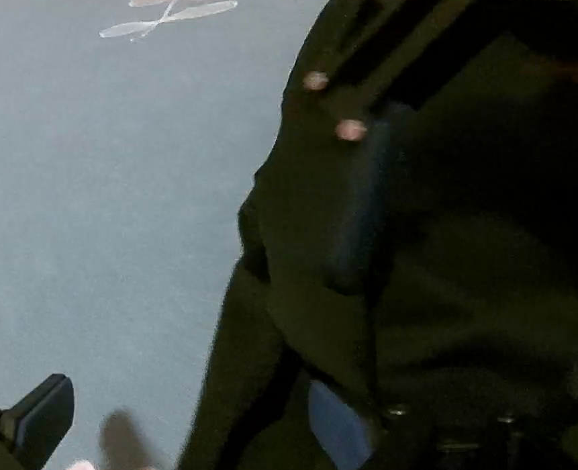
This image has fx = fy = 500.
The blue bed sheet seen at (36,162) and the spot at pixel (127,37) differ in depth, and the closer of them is the blue bed sheet seen at (36,162).
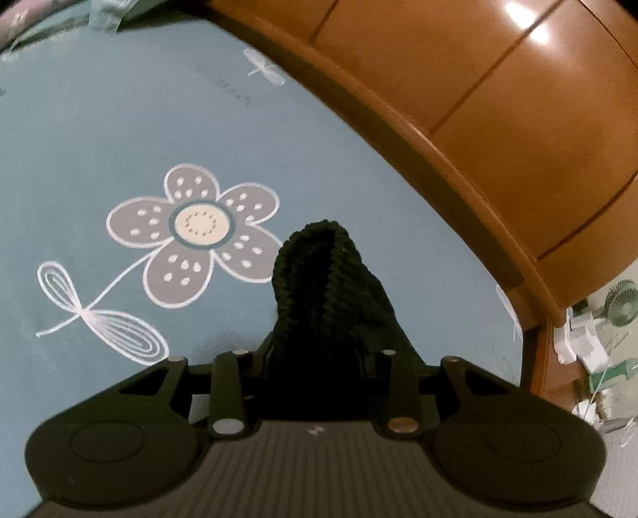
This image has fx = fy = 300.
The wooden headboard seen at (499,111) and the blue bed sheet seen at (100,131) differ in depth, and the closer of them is the blue bed sheet.
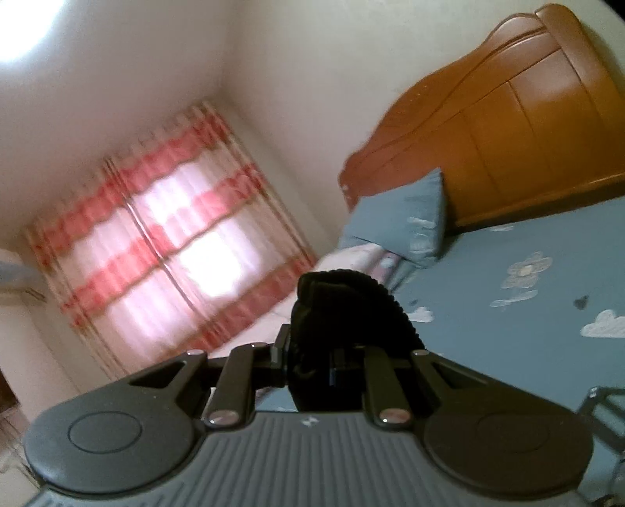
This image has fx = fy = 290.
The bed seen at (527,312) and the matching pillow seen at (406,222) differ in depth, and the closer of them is the bed.
